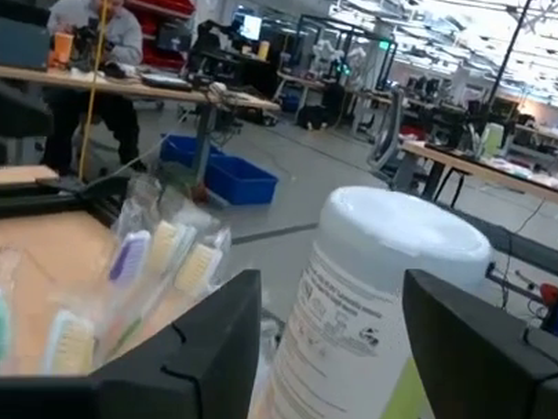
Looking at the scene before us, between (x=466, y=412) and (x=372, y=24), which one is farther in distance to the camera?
(x=372, y=24)

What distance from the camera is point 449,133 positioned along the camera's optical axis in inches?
107.53

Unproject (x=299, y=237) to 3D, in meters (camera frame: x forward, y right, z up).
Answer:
(2.938, 0.137, -0.186)

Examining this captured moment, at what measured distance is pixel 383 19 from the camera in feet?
15.762

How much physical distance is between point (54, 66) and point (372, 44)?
3.577m

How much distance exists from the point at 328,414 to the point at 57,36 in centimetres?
227.1

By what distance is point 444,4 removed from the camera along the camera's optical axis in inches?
175.59

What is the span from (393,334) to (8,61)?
2.113 m

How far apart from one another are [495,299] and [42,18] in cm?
274.4

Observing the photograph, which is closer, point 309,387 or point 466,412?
point 466,412

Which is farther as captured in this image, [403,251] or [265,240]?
[265,240]

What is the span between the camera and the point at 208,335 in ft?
0.232

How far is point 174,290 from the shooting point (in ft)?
0.840

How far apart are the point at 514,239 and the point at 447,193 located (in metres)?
0.882

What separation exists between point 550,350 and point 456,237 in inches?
8.29

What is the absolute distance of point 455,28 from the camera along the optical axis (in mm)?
4464

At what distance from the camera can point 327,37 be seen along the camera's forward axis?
4971 millimetres

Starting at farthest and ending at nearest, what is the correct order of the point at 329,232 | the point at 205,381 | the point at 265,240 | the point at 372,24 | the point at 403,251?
1. the point at 372,24
2. the point at 265,240
3. the point at 329,232
4. the point at 403,251
5. the point at 205,381

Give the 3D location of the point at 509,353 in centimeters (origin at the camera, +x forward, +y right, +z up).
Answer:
(6.4, 3.4, -2.1)

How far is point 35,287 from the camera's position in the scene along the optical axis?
1.517 ft

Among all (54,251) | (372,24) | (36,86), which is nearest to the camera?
(54,251)

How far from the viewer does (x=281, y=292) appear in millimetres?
2235

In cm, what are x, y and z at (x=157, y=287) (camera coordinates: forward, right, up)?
(25.4, -6.9, -4.4)
